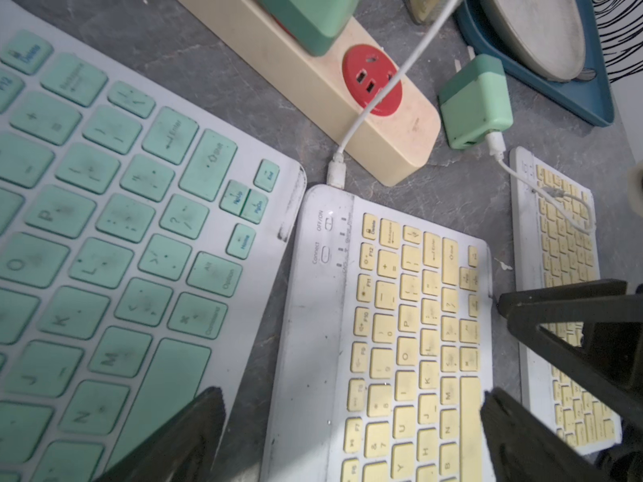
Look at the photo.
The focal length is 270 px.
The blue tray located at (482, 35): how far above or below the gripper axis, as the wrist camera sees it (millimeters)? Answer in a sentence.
In the gripper's own frame, the blue tray's up/down displacement from the approach line is 136 millimetres up.
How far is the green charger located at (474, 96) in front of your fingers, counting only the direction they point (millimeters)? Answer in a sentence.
Along the gripper's pointing direction, the green charger located at (474, 96) lies ahead of the fingertips by 146 millimetres.
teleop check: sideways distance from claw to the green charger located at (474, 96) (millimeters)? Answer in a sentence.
Centering the tool tip on the green charger located at (474, 96) calls for a sideways translation of 82 millimetres to the right.
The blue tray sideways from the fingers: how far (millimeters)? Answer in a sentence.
For the fingers to line up with the blue tray, the hand should shift 117 millimetres to the right.
